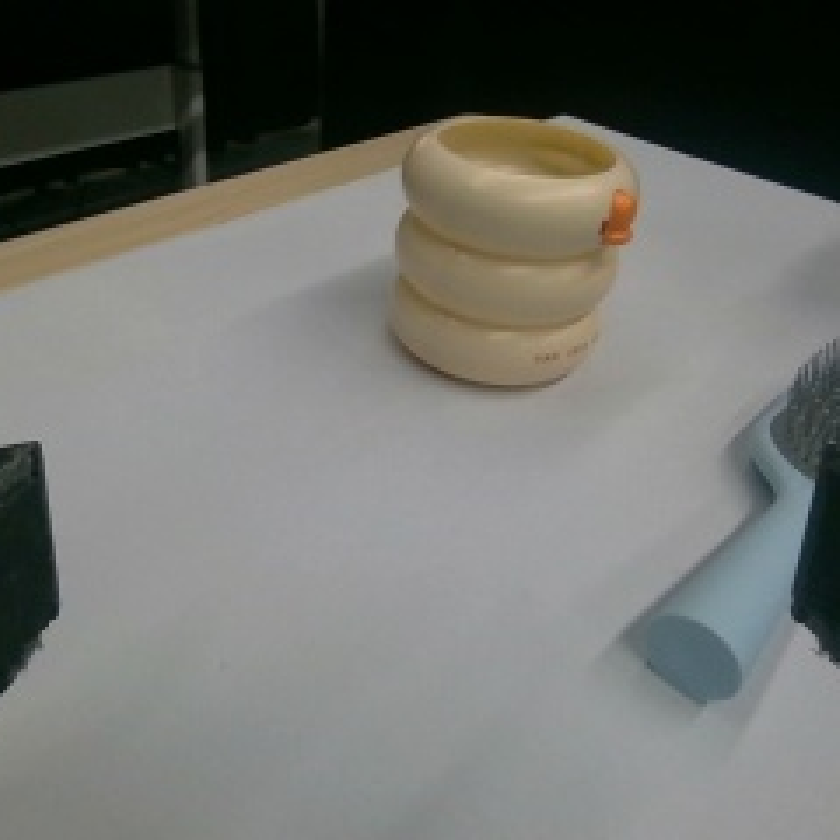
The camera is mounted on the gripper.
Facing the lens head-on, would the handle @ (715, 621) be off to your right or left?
Left

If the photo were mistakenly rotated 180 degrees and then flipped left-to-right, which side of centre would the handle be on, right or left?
Right

